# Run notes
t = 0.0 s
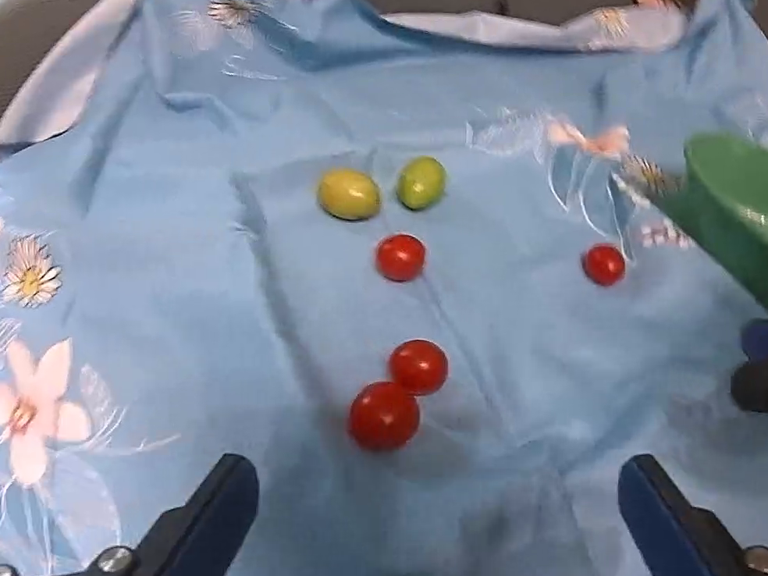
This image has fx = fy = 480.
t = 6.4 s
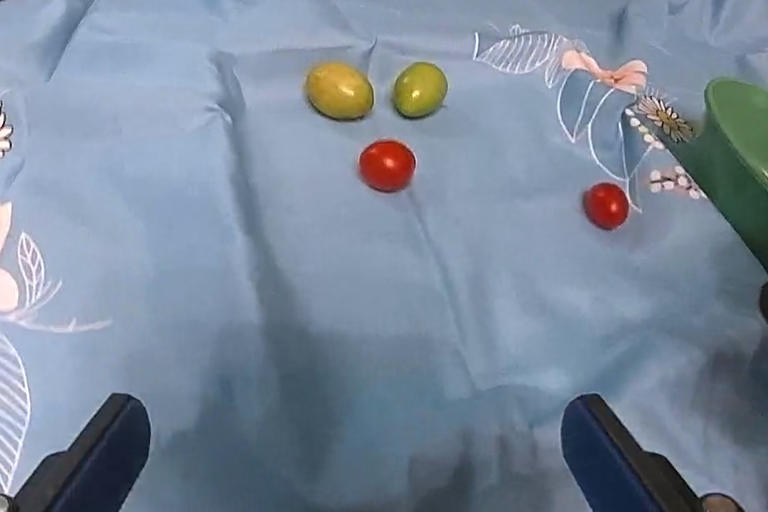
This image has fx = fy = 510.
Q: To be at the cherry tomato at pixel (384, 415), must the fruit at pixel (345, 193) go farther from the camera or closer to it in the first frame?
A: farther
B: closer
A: B: closer
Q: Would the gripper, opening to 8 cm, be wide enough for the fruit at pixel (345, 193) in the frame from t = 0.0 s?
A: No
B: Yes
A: B: Yes
